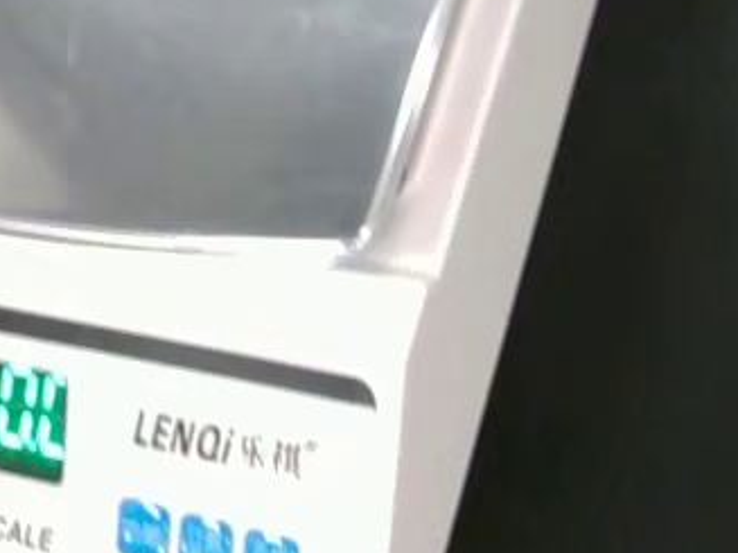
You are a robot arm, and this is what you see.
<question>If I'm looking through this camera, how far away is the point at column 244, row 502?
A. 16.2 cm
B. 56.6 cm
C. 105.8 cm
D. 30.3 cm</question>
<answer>D. 30.3 cm</answer>
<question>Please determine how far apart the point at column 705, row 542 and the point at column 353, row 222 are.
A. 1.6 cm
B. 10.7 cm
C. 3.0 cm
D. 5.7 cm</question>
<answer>B. 10.7 cm</answer>
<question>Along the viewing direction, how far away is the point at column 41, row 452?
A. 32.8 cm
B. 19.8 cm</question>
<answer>A. 32.8 cm</answer>
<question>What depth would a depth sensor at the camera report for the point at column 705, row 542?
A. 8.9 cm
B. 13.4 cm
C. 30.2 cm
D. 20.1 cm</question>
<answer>C. 30.2 cm</answer>
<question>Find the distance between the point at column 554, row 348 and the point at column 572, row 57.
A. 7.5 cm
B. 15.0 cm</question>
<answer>A. 7.5 cm</answer>
